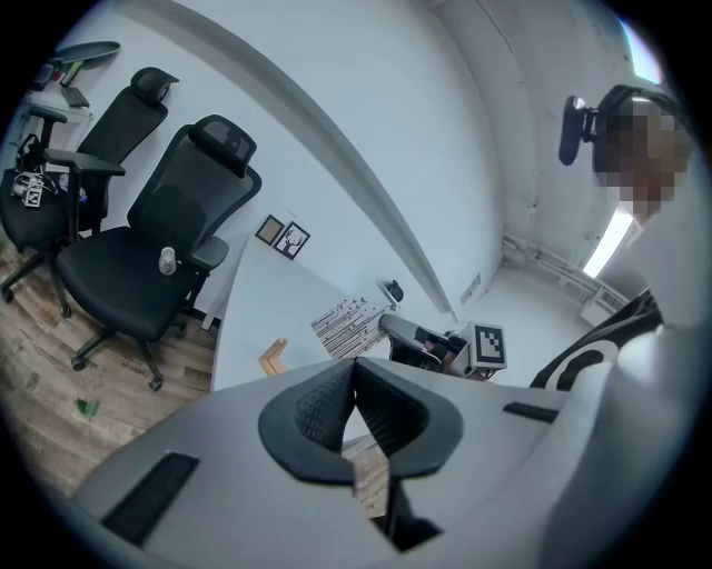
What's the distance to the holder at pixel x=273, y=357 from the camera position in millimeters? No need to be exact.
276 millimeters.
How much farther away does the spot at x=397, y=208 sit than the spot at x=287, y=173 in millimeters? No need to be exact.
261 millimeters.
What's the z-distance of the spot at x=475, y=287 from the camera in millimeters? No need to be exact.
2397 millimeters.
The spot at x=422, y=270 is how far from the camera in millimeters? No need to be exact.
1752 millimeters.
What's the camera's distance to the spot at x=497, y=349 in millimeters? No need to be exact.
176 millimeters.
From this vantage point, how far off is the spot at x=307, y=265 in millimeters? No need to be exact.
1122 millimeters.
